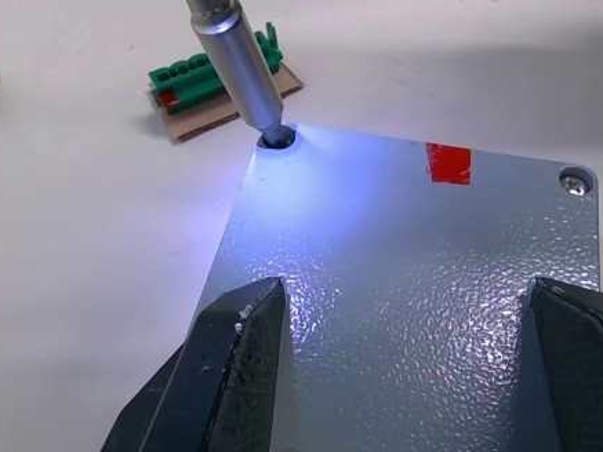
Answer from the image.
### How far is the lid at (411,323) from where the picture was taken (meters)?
0.097

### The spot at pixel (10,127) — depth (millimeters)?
227

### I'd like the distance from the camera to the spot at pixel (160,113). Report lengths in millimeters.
223

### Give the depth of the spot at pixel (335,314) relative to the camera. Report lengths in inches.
3.9

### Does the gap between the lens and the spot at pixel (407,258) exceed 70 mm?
yes

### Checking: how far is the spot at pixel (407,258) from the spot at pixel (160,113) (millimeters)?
150

